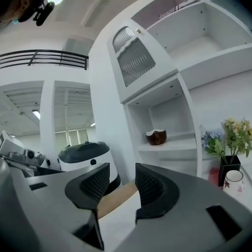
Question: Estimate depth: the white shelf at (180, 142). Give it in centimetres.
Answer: 26.3 centimetres

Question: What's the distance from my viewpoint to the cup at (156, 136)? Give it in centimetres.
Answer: 31.4 centimetres

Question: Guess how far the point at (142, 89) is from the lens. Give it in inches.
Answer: 11.5 inches

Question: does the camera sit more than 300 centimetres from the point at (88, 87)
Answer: no

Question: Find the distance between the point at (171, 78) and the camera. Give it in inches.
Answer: 8.4 inches

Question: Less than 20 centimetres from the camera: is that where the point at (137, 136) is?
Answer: no

